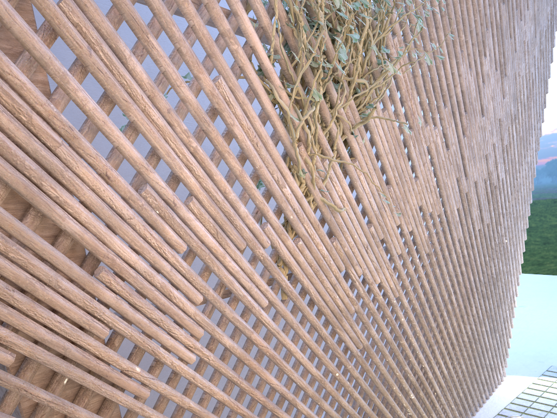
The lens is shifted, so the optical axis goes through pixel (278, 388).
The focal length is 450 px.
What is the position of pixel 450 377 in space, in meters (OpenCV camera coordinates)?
(1.38, -0.09, 3.59)

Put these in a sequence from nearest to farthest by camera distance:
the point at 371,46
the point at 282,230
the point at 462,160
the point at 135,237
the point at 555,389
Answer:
the point at 135,237, the point at 282,230, the point at 371,46, the point at 462,160, the point at 555,389

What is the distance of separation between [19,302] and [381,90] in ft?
5.42

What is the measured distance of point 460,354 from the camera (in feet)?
12.0

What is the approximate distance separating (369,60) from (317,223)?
2.20ft

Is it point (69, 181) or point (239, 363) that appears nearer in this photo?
point (69, 181)

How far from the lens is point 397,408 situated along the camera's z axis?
8.71 feet

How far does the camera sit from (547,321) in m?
6.96

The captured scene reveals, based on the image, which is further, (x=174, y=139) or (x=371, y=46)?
(x=371, y=46)

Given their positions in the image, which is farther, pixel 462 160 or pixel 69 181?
pixel 462 160

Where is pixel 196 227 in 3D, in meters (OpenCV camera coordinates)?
(-0.23, -0.45, 1.24)

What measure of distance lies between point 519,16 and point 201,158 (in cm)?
313

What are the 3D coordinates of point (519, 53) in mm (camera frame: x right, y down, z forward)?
(1685, -2342, 3126)

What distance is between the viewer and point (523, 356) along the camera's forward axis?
5.62 m

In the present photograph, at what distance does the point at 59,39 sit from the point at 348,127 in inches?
61.3

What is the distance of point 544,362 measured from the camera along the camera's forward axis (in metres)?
5.38

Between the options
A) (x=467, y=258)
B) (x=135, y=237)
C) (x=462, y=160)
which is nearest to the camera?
(x=135, y=237)

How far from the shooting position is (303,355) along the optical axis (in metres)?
1.77

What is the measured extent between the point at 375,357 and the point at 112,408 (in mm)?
1447

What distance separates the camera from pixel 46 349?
3.42 feet

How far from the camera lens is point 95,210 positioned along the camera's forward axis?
101 cm

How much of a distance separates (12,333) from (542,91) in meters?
4.68

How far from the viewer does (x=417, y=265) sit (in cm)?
248
